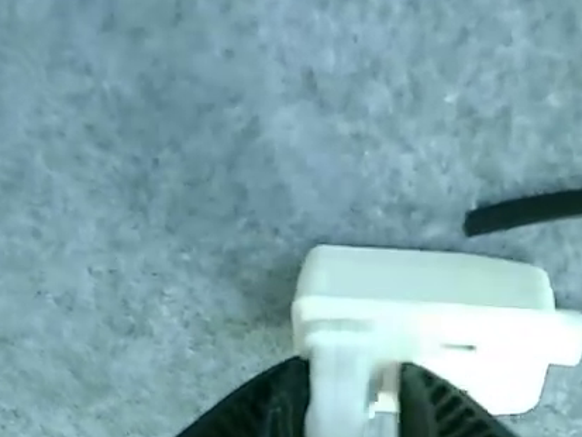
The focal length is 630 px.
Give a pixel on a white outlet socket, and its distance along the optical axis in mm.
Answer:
(423, 306), 106 mm

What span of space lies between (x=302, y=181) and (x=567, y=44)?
0.046 metres

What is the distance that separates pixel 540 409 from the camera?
0.121m

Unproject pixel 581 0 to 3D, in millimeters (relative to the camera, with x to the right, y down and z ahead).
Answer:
(38, -29, 83)

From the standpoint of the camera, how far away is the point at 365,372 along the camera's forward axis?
0.115 meters

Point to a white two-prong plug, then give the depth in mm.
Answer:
[336, 422], 113 mm

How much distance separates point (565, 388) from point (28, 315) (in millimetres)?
110

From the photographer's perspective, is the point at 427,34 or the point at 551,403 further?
the point at 551,403

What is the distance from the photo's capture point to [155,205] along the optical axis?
118mm

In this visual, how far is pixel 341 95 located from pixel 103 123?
41 mm

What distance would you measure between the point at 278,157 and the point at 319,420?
48mm

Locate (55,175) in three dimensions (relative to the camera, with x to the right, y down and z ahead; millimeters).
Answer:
(-41, -7, 119)

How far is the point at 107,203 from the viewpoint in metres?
0.120

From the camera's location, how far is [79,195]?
0.120 metres

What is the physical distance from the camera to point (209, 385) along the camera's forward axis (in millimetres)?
139

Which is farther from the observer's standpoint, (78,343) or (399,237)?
(78,343)

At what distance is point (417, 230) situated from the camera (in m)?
0.107

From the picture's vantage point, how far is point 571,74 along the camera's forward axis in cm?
8.8
